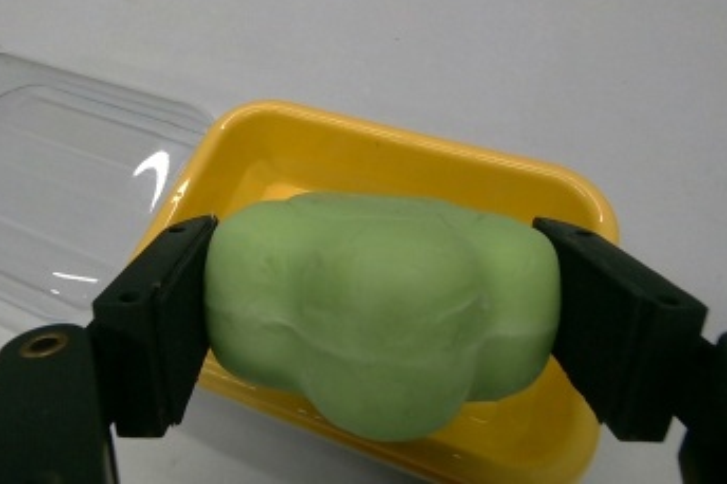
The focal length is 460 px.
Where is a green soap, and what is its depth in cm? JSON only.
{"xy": [385, 296], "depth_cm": 6.5}
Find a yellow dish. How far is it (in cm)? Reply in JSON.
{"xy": [282, 151], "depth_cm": 16.5}
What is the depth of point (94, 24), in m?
0.239
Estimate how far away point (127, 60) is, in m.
0.225
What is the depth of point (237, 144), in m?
0.158
